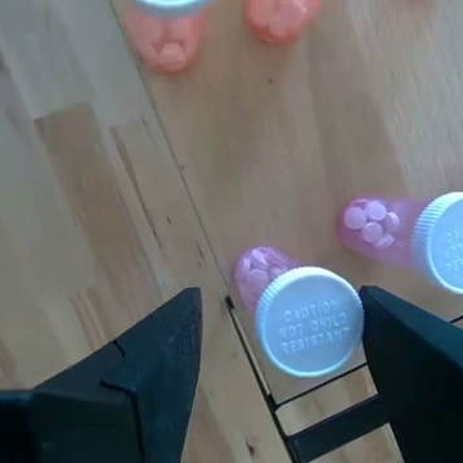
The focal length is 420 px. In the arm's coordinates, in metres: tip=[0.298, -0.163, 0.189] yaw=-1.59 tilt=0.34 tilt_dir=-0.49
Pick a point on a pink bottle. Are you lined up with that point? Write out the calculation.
Pink bottle: pixel (306, 319)
Spot straight below the gripper: (287, 302)
Offset right in the image ≈ 0.002 m
Offset up in the image ≈ -0.001 m
Image right, in the arm's axes = (cos(yaw), sin(yaw)) = (cos(-1.59), sin(-1.59)) = (-0.019, -1.000)
Image up, in the arm's axes = (-sin(yaw), cos(yaw)) = (1.000, -0.019)
Move = offset right × image right + offset up × image up = 0.002 × (-0.019, -1.000) + (-0.001) × (1.000, -0.019) = (-0.001, -0.002) m
Target = tip + move = (0.298, -0.163) + (-0.001, -0.002) = (0.297, -0.165) m
Distance to move = √((-0.001)² + (-0.002)²) = 0.002 m
Lined up (within 0.02 m)? 0.002 < 0.02, so yes
